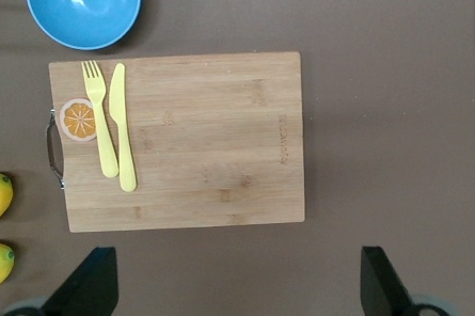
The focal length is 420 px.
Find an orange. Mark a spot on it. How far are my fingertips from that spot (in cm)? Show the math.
Where the fingertips would meet: at (240, 256), depth ≈ 16.4 cm
Orange: at (76, 116), depth ≈ 54.4 cm
Forward = object depth − fingertip depth = 54.4 − 16.4 = 38.0 cm
Right of the fingertips ≈ -24.0 cm
Down from the fingertips ≈ -3.9 cm
Total distance = √(forward² + right² + down²) = √(38.0² + (-24.0)² + (-3.9)²) = 45.1 cm
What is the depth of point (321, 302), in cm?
61.3
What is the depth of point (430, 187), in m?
0.592
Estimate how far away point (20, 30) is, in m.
0.541
